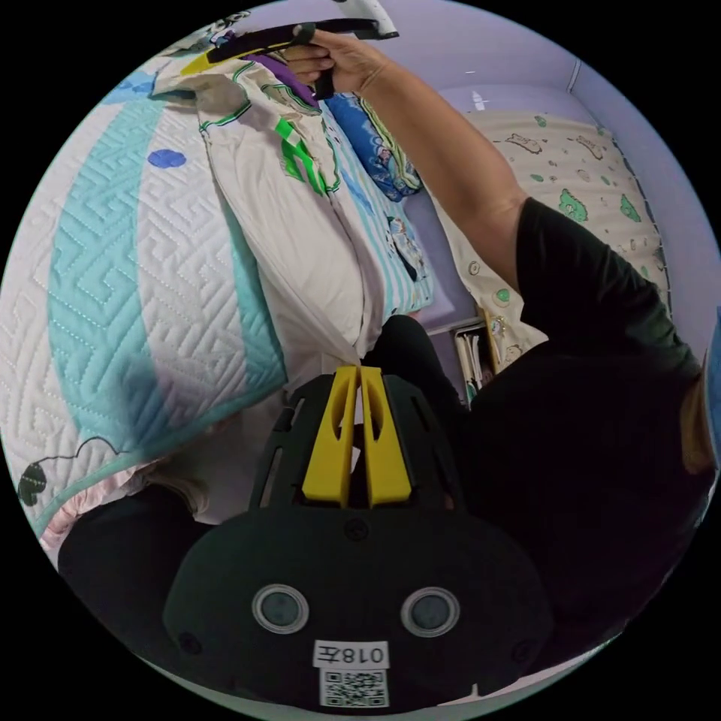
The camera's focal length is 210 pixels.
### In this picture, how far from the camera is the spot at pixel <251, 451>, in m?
Roughly 0.642 metres

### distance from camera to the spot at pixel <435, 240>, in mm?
Roughly 1089 millimetres

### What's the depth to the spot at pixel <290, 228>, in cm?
Roughly 20.3 centimetres

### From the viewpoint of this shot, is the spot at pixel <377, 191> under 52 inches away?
Yes

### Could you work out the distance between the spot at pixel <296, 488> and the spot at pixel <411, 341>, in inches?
Roughly 18.5 inches

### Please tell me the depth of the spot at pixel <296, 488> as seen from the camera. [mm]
Roughly 61 millimetres

